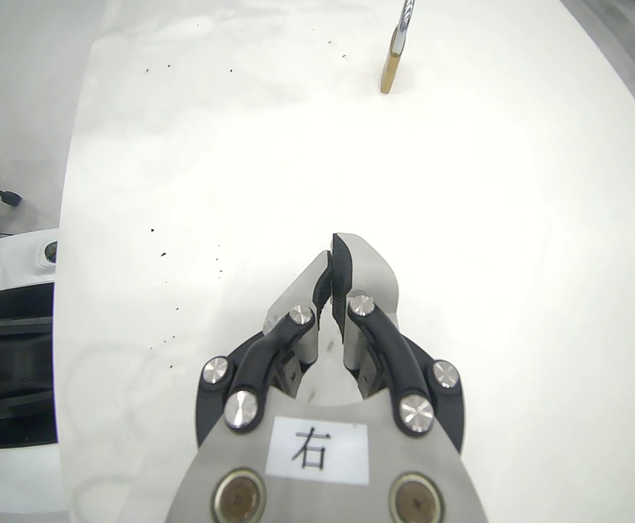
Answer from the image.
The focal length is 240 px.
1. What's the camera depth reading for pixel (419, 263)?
16.2 centimetres
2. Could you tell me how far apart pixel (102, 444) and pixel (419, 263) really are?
23.5 centimetres
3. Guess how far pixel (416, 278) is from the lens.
15.9 centimetres
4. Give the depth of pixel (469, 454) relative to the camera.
13.0 centimetres
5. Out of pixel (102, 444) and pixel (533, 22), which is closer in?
pixel (102, 444)
